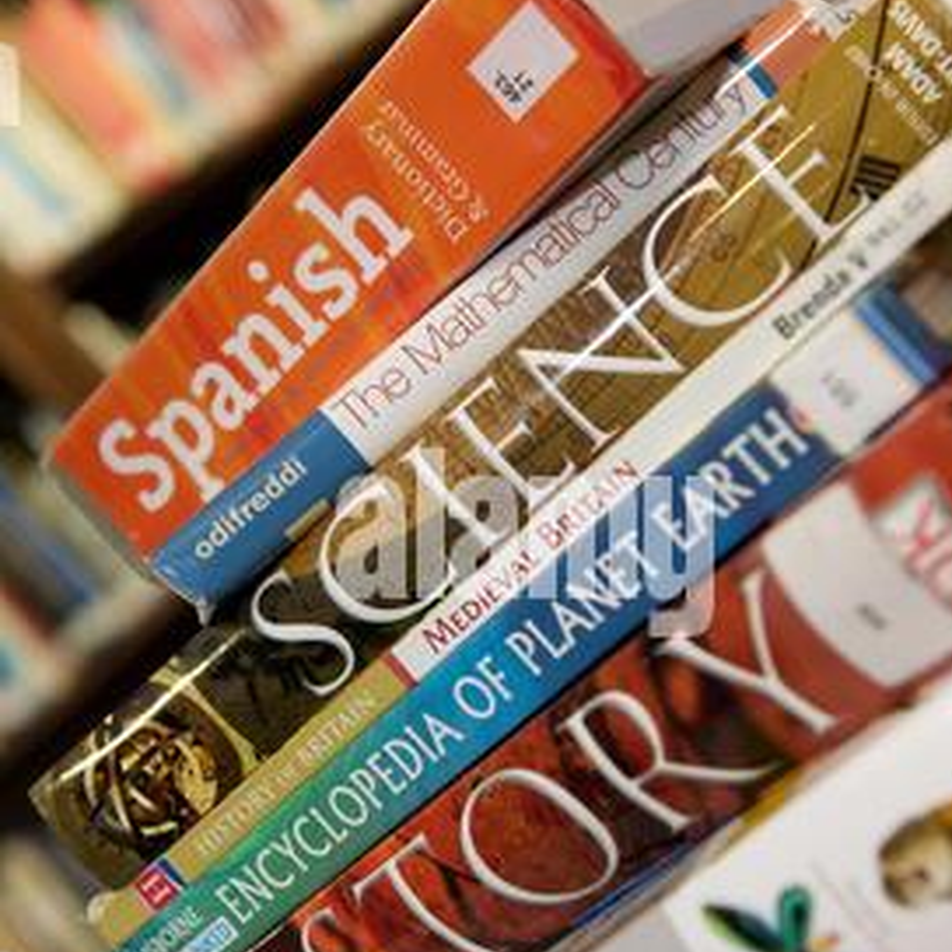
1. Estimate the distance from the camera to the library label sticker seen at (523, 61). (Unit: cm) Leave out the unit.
63.2
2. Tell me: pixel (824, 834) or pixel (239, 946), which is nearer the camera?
pixel (824, 834)
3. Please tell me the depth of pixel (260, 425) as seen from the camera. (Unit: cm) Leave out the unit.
69.1
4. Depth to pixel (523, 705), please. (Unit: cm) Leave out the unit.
63.8
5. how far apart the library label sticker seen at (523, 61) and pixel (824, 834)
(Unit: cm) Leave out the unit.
20.7
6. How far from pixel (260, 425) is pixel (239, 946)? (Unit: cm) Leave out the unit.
14.3
